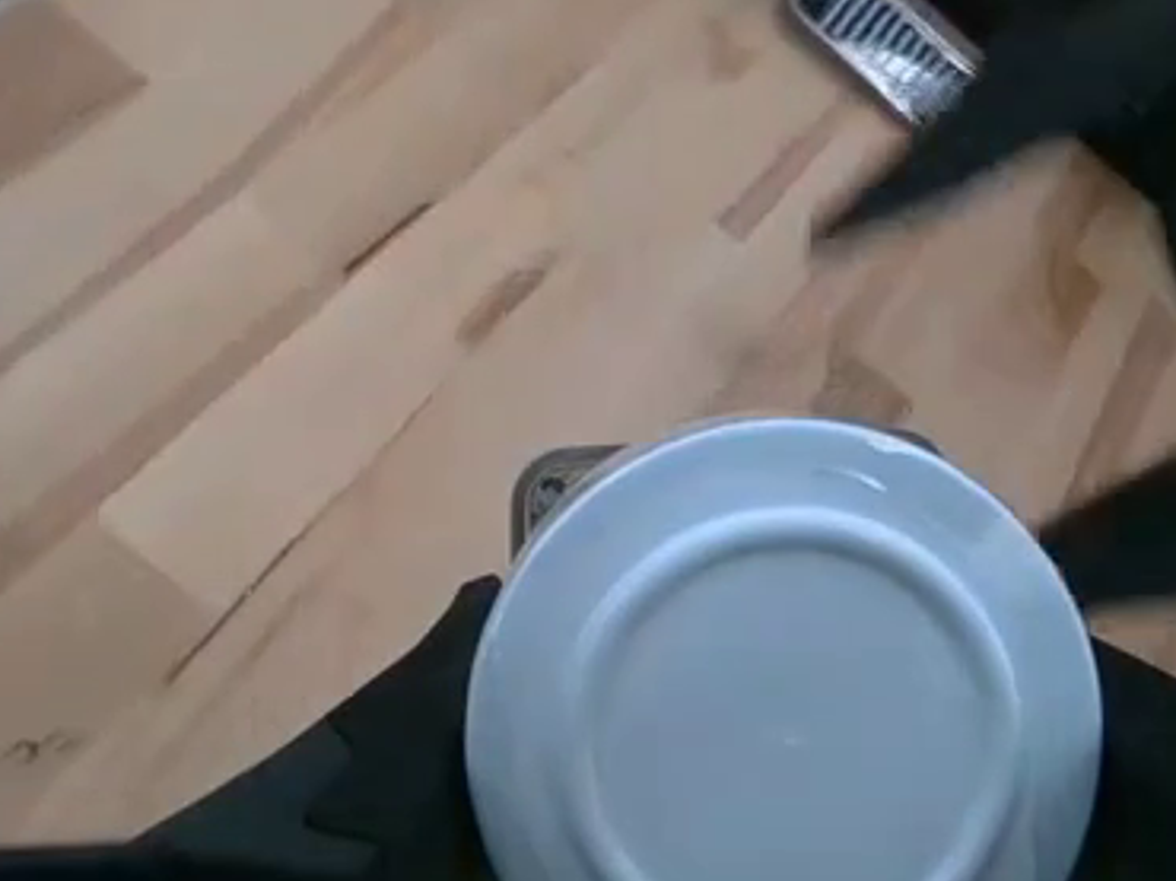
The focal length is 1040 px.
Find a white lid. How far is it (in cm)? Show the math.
Pixel: (789, 710)
Edge pixels: (468, 721), (1098, 721)
Size in the image = 1098 - 468 = 630 px
Physical size ~ 4.5 cm
Distance = focal length * physical size / size in the image = 1040 * 4.5 / 630 = 7.4 cm
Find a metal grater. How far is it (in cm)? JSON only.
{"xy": [859, 20], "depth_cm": 45.6}
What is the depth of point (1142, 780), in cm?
7.0
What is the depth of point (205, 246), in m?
0.316
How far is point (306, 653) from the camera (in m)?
0.286
